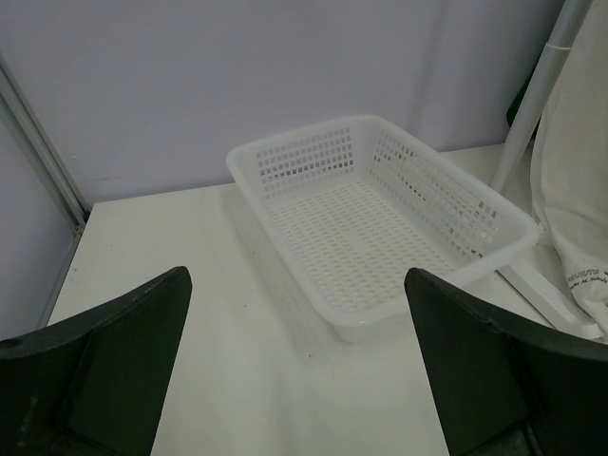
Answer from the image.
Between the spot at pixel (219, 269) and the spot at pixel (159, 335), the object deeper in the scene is the spot at pixel (219, 269).
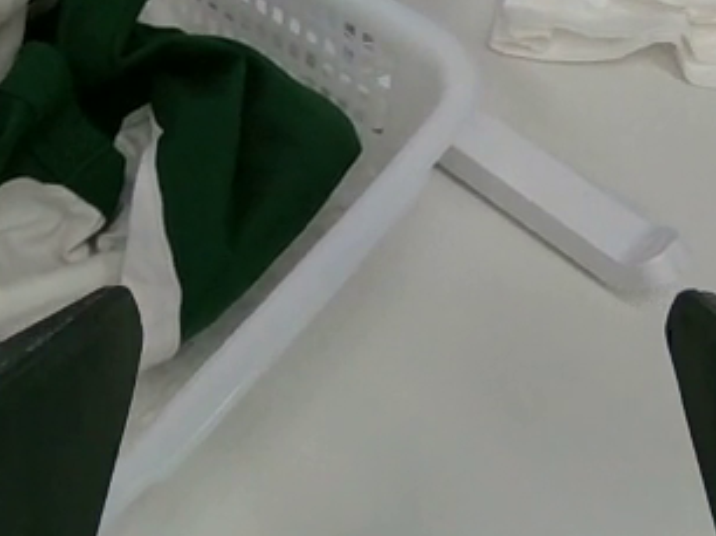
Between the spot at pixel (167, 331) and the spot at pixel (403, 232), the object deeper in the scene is the spot at pixel (403, 232).
